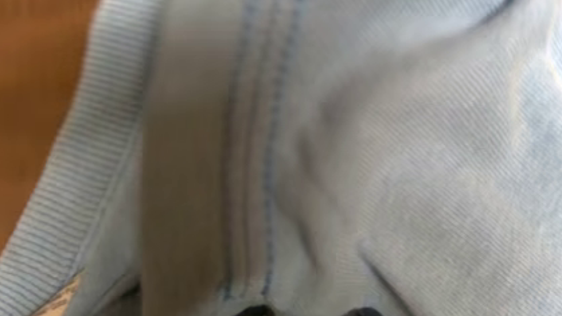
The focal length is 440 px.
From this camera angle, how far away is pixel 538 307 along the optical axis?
3.34 inches

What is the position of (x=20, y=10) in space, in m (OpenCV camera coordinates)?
(-0.053, -0.030, 0.095)

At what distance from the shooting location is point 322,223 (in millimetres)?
86

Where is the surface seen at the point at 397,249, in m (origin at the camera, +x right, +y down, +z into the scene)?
(0.023, 0.018, 0.086)

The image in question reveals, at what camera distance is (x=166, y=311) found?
0.286 feet

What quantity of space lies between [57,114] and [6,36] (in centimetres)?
1.9

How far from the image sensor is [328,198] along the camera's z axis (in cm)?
8.6

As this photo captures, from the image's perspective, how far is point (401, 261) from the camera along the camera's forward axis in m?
0.085

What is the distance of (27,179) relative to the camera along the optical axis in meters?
0.094

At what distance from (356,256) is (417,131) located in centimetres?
2.8

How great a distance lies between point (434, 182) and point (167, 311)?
0.059 m

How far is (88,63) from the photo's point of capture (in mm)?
91

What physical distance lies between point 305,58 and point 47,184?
0.189 ft

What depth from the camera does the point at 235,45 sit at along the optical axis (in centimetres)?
8.9

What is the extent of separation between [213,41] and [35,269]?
0.057 meters

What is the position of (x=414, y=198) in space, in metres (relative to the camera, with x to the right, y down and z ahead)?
(0.027, 0.008, 0.086)

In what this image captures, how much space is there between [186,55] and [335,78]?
0.030m

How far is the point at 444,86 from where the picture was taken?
8.7 cm
